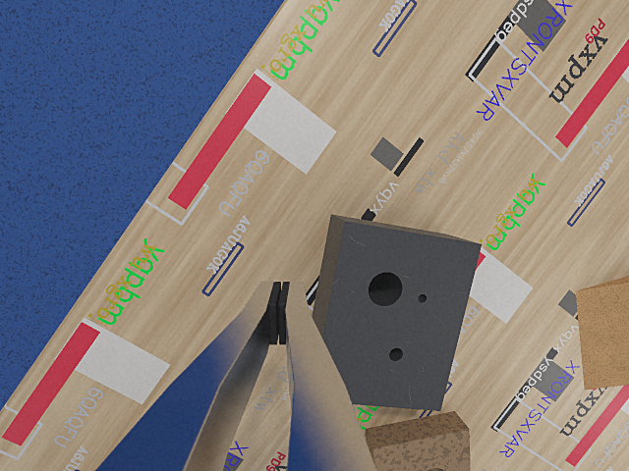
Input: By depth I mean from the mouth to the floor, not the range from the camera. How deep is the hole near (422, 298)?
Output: 0.004 meters.
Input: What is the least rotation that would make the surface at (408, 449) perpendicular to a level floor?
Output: 90 deg.
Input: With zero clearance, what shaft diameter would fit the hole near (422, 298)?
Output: 0.005 meters.
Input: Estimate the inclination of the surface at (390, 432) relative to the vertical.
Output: 0 deg.
